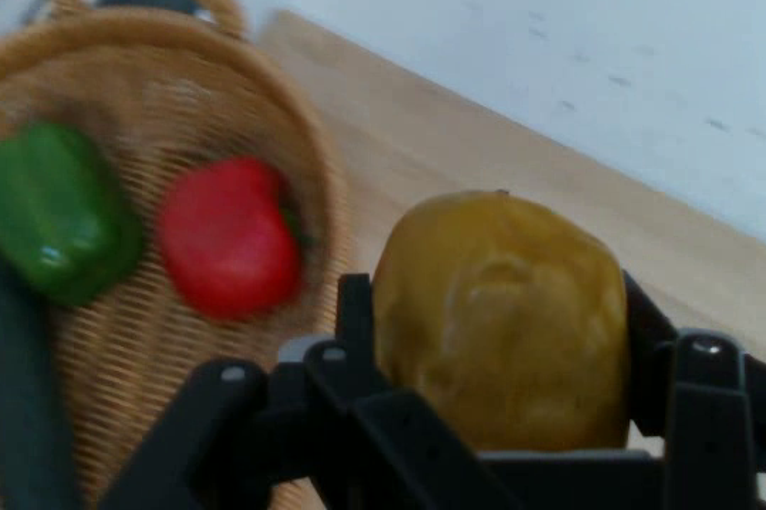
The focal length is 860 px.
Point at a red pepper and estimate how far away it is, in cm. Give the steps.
Location: (228, 235)
Endpoints: (210, 163), (247, 318)
Apparent size = sqrt((247 - 210)**2 + (318 - 163)**2) = 159 px
Actual size ~ 7.6 cm
Depth = focal length * actual size / apparent size = 860 * 7.6 / 159 = 41.1 cm
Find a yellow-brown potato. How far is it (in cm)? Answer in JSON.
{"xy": [502, 318], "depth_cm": 14.9}
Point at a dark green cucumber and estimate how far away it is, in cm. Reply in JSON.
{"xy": [4, 384], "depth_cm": 42.8}
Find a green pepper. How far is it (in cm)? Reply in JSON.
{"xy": [56, 209], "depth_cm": 43.4}
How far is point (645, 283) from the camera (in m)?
0.413
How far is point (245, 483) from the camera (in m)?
0.131
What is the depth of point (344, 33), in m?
0.523
